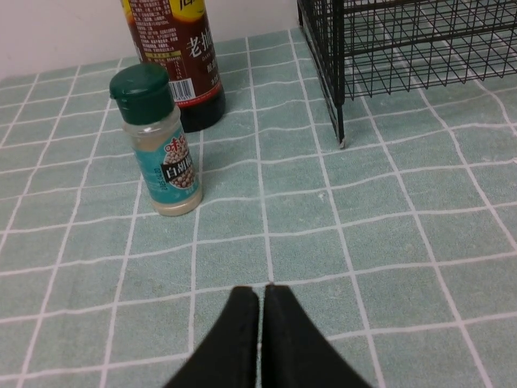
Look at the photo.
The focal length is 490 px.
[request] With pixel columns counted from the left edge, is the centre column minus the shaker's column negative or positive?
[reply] Positive.
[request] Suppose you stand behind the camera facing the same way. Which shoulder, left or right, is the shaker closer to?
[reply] Left.
